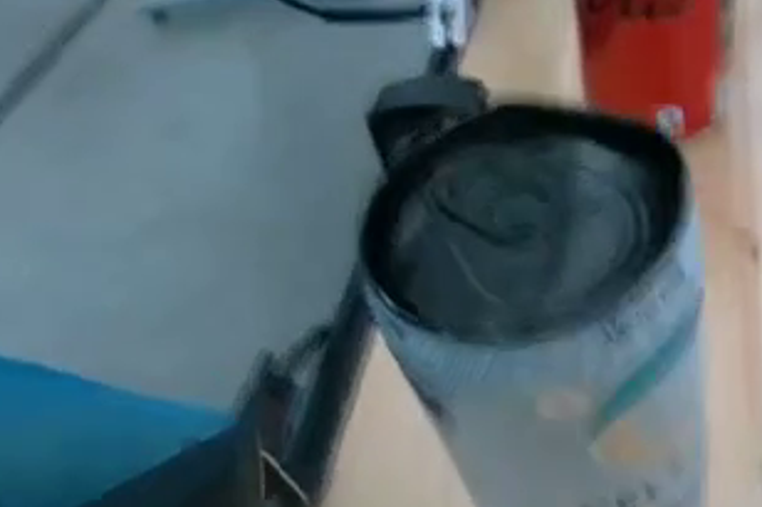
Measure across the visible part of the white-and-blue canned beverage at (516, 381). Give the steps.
True size: about 5.3 cm
Edges: (411, 383), (701, 378)
Size in pixels = sqrt((701 - 411)^2 + (383 - 378)^2) = 290 px
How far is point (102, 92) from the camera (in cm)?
227.1
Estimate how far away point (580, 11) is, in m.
0.330
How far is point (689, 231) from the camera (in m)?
0.124
